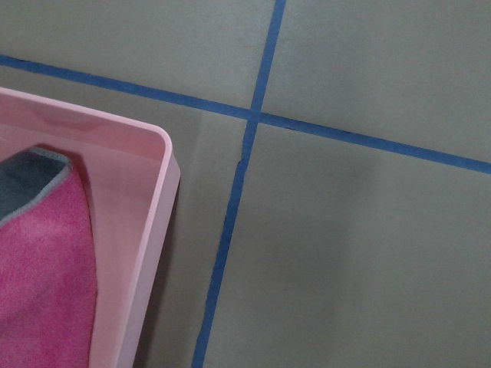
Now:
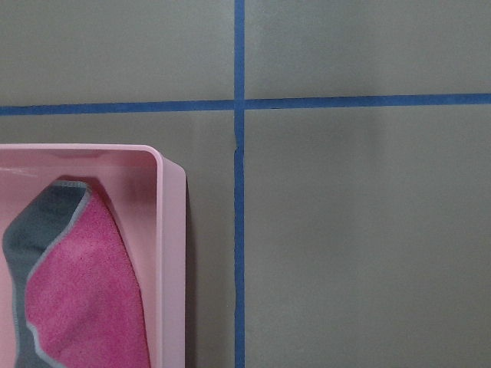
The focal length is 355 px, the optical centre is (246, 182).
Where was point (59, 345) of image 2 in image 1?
out of view
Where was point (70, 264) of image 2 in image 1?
[25, 243]
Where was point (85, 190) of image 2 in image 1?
[65, 165]
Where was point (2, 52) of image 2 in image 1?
out of view
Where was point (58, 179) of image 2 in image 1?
[37, 145]
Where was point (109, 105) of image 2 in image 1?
[115, 82]
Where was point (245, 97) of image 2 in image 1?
[261, 110]
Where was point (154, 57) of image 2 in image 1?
[177, 45]
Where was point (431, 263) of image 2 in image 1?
[415, 324]
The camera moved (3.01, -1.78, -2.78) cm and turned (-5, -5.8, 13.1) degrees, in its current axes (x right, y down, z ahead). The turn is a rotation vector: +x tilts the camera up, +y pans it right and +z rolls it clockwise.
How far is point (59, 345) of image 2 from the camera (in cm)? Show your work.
Match in image 1: out of view, so can't triangulate
Depth by eye ≈ 32.7 cm
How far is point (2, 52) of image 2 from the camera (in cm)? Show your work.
Match in image 1: out of view, so can't triangulate
Depth by eye ≈ 37.9 cm
